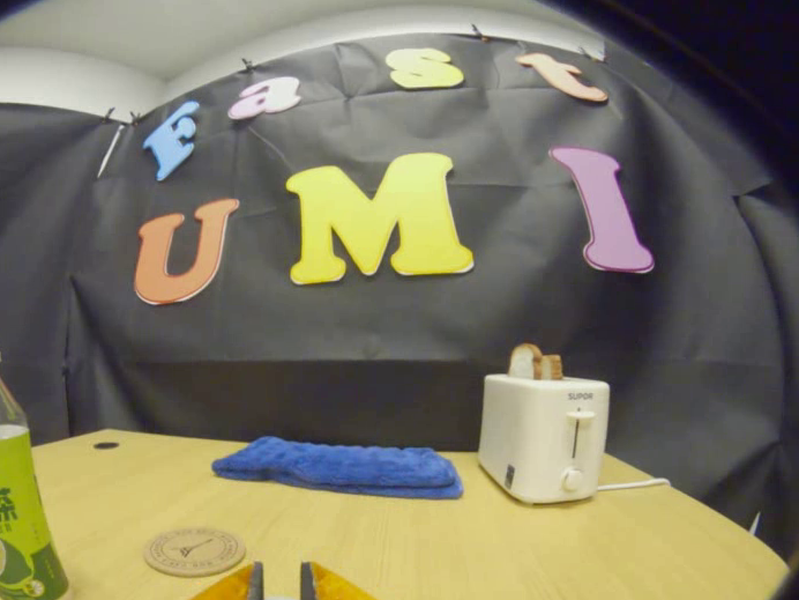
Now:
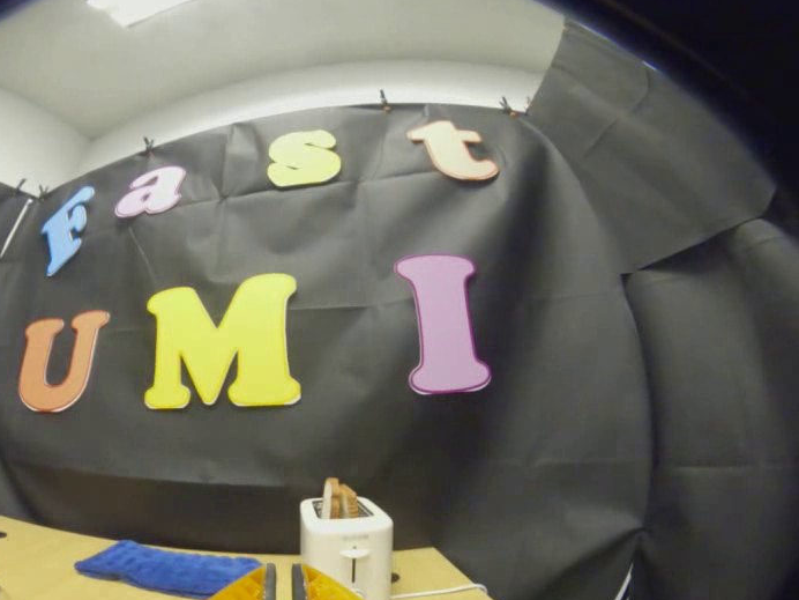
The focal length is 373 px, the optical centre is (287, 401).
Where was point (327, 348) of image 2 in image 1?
[493, 221]
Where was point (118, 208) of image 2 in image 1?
[231, 113]
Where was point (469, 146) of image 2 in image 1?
[573, 75]
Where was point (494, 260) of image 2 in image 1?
[631, 165]
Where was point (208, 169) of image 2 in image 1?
[323, 77]
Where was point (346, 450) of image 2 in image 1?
[529, 322]
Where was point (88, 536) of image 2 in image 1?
[217, 440]
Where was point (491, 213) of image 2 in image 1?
[615, 127]
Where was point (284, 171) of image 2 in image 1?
[408, 77]
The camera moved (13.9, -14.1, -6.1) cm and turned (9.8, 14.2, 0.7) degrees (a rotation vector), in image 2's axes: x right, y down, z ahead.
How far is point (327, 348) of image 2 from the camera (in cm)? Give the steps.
Match in image 1: (493, 221)
Lens distortion: too large to triangulate
Depth by eye ≈ 67.2 cm
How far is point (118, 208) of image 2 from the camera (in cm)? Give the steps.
Match in image 1: (231, 113)
Lens distortion: too large to triangulate
Depth by eye ≈ 90.3 cm
